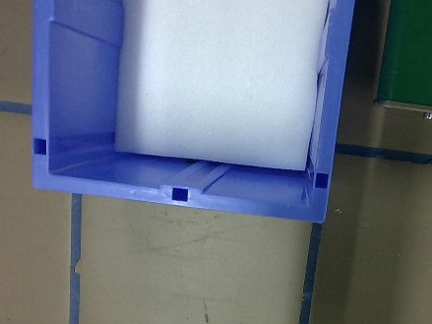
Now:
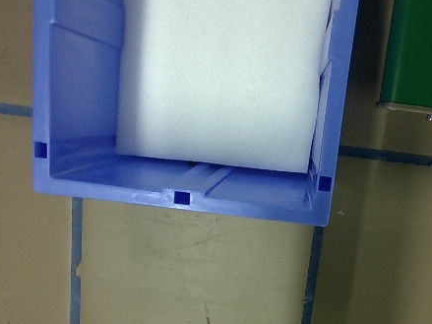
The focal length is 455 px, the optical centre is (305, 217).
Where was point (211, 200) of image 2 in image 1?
[209, 197]
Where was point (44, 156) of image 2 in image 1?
[44, 152]
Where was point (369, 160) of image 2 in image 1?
[367, 158]
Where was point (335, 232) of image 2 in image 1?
[333, 230]
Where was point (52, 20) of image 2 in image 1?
[51, 17]
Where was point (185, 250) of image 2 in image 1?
[184, 247]
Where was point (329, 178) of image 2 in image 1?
[325, 175]
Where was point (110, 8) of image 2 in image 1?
[109, 6]
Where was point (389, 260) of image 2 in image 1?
[386, 258]
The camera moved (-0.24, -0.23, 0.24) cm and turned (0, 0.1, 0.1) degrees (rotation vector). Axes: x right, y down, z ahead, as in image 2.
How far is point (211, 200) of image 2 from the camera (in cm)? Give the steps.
In image 1: (209, 197)
Lens distortion: small
Corrected for the turn = (209, 197) rotated by (0, -0.1, -0.1) degrees = (208, 197)
Parallax in x = 208 - 211 = -3 px, too small to triangulate
Depth by eye ≈ 30.5 cm
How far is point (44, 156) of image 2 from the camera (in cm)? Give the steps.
In image 1: (44, 152)
Lens distortion: small
Corrected for the turn = (44, 152) rotated by (0, -0.1, -0.1) degrees = (43, 152)
Parallax in y = 152 - 156 = -4 px, too small to triangulate
Depth by eye ≈ 29.7 cm
